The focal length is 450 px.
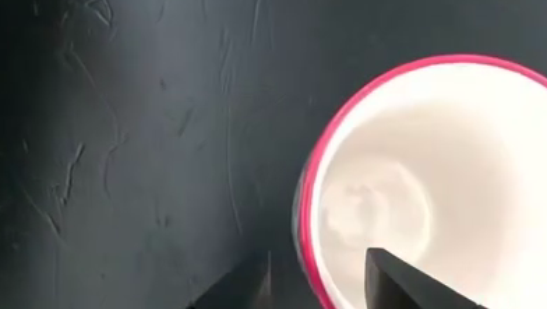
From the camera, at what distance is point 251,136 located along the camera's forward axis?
0.719 ft

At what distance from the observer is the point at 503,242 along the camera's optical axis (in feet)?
0.47

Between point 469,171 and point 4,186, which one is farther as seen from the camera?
point 4,186

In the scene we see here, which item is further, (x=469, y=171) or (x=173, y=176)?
(x=173, y=176)

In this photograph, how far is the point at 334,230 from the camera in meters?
0.19

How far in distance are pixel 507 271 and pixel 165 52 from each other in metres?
0.18

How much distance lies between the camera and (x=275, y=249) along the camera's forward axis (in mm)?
210

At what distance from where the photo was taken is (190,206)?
21.1 centimetres

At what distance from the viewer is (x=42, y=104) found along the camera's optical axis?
0.22 meters

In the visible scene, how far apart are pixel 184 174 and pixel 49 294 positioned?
0.270ft

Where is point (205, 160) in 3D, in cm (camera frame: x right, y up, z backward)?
(-3.2, -0.3, -21.6)

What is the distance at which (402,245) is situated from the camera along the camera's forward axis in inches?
7.23

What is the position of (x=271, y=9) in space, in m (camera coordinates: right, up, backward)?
(-0.001, 0.071, -0.230)

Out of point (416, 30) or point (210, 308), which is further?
point (416, 30)

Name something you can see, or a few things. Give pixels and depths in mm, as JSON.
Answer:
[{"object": "white mug", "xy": [462, 203], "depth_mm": 163}]

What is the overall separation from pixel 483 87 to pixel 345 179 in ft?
0.24

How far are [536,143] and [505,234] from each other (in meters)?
0.03

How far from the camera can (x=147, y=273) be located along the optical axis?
0.668 ft
